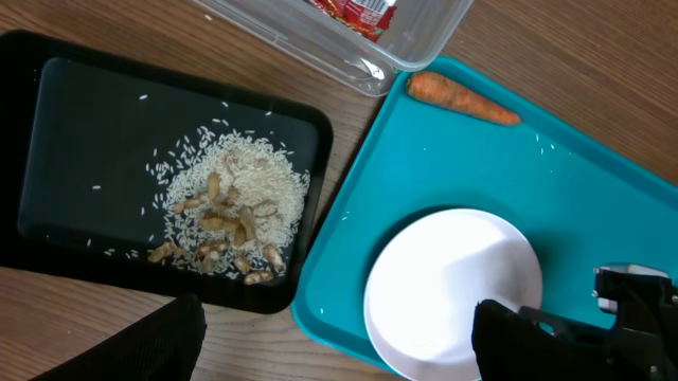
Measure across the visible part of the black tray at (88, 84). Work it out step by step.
Actual size ≈ 19.8 cm
Opposite edges: (129, 287), (169, 71)
Apparent size = sqrt((169 - 129)^2 + (287 - 71)^2) = 220 px
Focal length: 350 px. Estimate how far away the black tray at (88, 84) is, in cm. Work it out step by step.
Depth = focal length * actual size / apparent size = 350 * 19.8 / 220 = 31.5 cm
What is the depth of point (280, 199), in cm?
32.5
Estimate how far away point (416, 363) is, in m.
0.355
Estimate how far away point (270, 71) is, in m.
0.318
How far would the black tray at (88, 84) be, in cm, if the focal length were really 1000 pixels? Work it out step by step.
Depth = focal length * actual size / apparent size = 1000 * 19.8 / 220 = 90.0 cm
